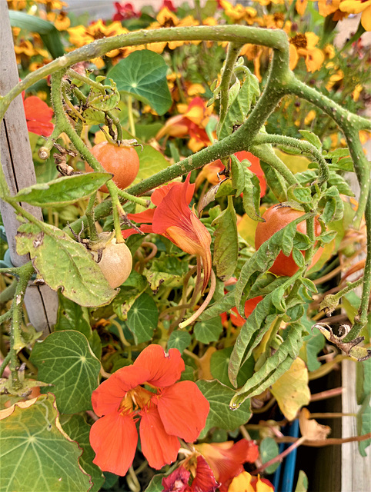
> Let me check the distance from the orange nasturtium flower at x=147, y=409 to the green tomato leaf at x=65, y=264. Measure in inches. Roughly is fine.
5 in
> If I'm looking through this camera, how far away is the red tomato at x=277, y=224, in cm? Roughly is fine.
24 cm
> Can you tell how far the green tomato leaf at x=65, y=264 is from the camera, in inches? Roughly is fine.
8 in
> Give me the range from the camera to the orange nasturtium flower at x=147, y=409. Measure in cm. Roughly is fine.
30 cm
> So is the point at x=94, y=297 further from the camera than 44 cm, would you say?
Nope
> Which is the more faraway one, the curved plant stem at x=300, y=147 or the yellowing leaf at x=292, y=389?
The yellowing leaf
